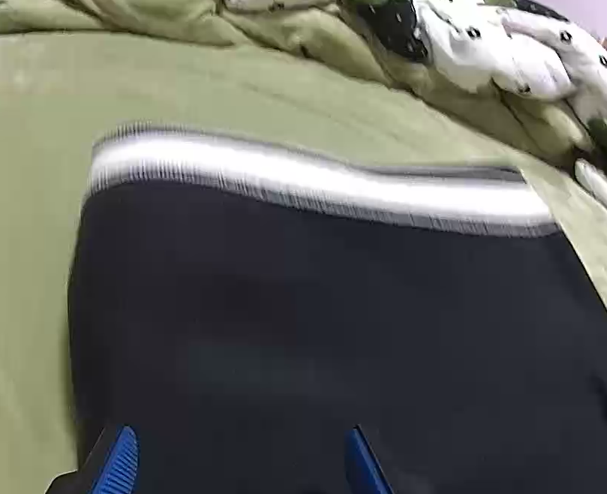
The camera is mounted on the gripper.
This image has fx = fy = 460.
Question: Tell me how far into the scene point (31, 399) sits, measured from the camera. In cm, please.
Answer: ~16.4 cm

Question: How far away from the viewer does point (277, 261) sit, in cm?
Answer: ~21.4 cm

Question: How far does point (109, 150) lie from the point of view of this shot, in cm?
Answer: ~24.2 cm

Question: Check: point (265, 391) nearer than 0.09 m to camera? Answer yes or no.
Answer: no

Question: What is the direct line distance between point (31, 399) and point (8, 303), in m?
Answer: ~0.062 m

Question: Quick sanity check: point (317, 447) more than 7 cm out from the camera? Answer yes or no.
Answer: yes

